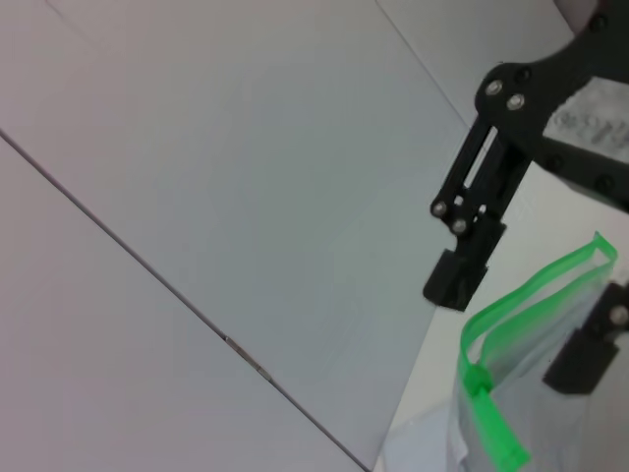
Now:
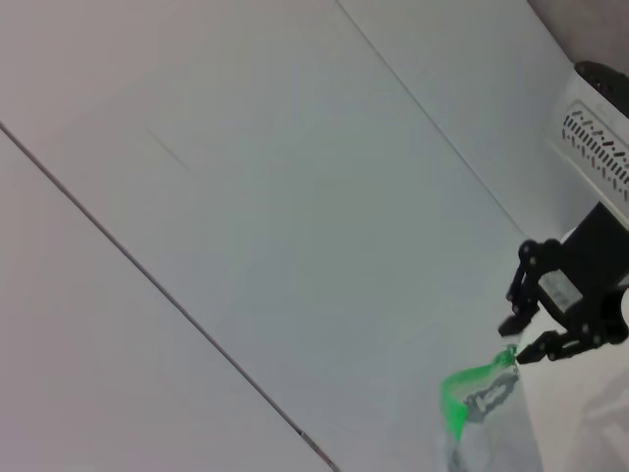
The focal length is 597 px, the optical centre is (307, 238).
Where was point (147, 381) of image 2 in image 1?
[26, 279]
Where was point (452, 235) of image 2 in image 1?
[393, 124]
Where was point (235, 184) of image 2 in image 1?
[133, 46]
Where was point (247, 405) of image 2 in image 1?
[157, 307]
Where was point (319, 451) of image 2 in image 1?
[245, 356]
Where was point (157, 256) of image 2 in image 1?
[33, 128]
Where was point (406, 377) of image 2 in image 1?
[342, 275]
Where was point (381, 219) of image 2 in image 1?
[314, 101]
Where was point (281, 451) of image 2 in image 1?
[200, 357]
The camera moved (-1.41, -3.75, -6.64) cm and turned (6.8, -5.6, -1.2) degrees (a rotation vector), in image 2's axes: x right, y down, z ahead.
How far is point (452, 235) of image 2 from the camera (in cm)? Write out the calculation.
In image 1: (393, 124)
Lens distortion: small
Corrected for the turn = (393, 124) rotated by (-6.8, 5.6, 1.2) degrees = (454, 197)
Disparity in y = 197 - 235 = -38 px
Pixels from centre = 197 - 238 = -41 px
Depth = (focal length × move down - pixels from centre × move ahead) / disparity = (597 × (-3.75) - (-41) × (-6.64)) / (-38) = (-2238.75 - 272.24) / (-38) = -2510.99 / (-38) = 66.1 cm
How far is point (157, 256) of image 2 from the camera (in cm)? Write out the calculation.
In image 1: (33, 128)
Lens distortion: small
Corrected for the turn = (33, 128) rotated by (-6.8, 5.6, 1.2) degrees = (106, 198)
Disparity in y = 198 - 256 = -58 px
Pixels from centre = 198 - 238 = -40 px
Depth = (focal length × move down - pixels from centre × move ahead) / disparity = (597 × (-3.75) - (-40) × (-6.64)) / (-58) = (-2238.75 - 265.6) / (-58) = -2504.35 / (-58) = 43.2 cm
